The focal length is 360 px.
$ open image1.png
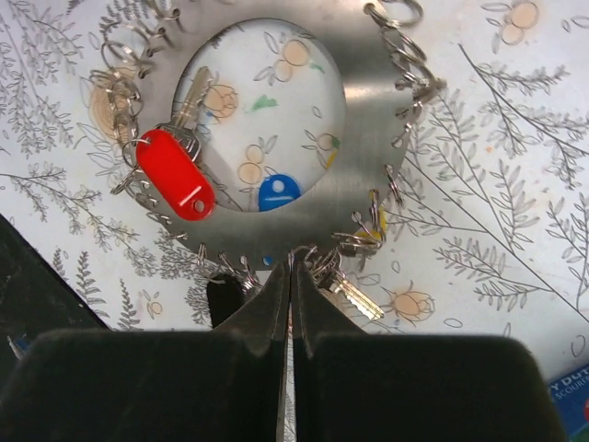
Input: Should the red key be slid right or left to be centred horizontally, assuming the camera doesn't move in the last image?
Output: right
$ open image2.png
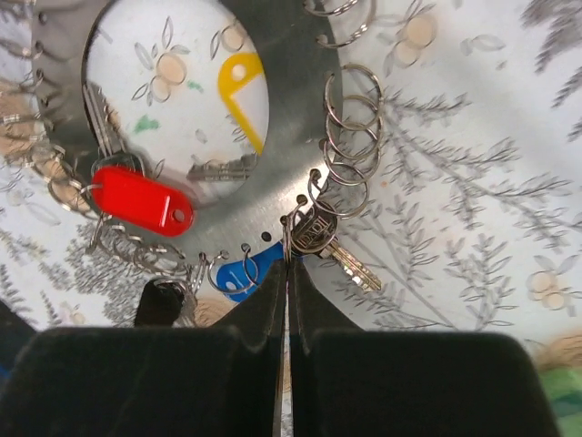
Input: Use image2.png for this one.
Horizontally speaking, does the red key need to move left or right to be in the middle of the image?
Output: right
